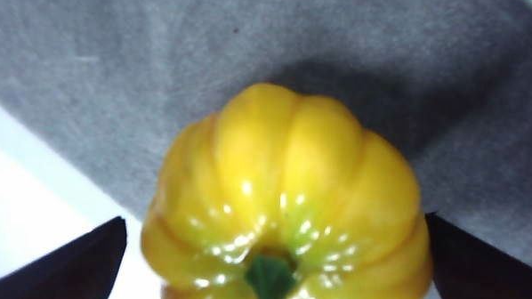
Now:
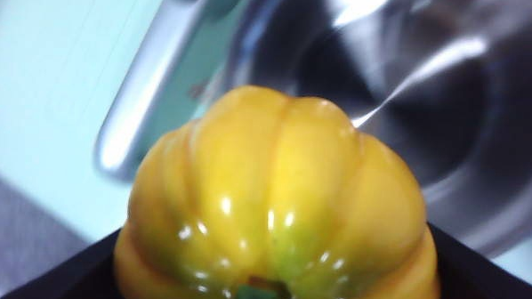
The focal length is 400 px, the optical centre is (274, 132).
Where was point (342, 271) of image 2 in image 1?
moved
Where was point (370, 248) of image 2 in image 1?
moved
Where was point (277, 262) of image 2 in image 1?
moved
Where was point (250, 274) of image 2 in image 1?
moved
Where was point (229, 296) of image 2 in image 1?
moved
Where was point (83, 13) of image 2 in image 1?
out of view
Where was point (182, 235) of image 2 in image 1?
moved
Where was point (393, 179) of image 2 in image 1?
moved
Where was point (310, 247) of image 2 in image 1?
moved
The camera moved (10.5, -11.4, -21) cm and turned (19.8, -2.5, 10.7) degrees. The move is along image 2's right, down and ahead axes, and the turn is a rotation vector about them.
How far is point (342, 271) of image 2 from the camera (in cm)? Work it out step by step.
Match in image 1: it moved, so can't triangulate
Depth by eye ≈ 7.4 cm
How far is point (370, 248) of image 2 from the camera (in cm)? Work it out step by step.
Match in image 1: it moved, so can't triangulate
Depth by eye ≈ 7.6 cm
